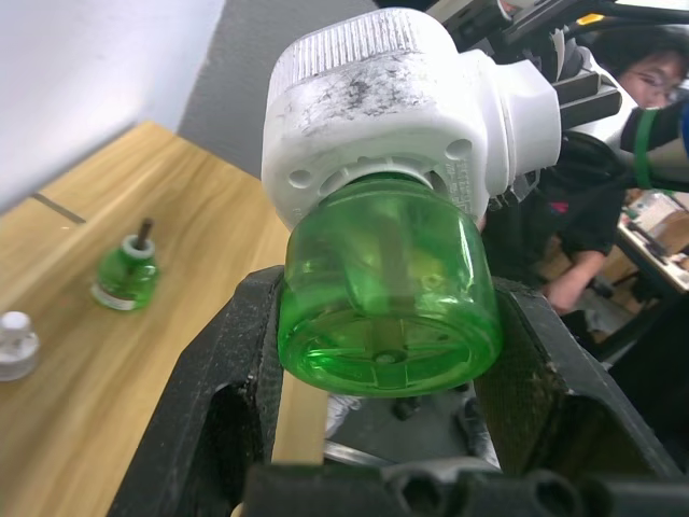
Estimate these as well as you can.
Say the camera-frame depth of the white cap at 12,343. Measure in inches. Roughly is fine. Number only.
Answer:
10
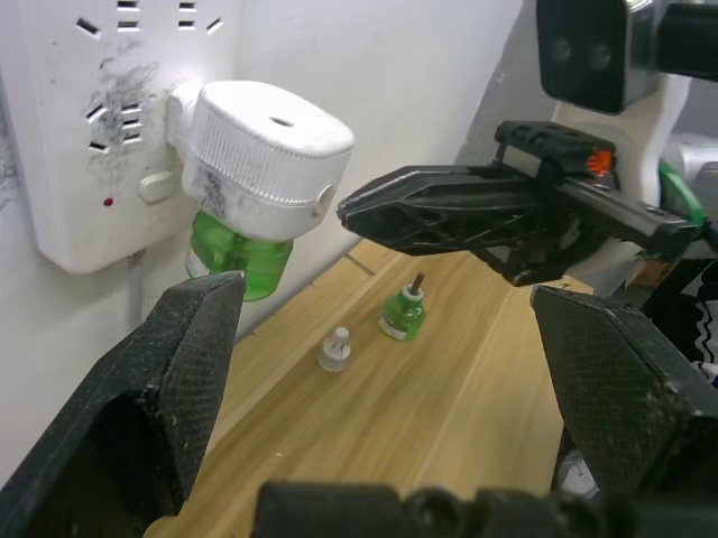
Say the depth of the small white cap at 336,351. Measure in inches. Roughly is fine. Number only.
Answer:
16
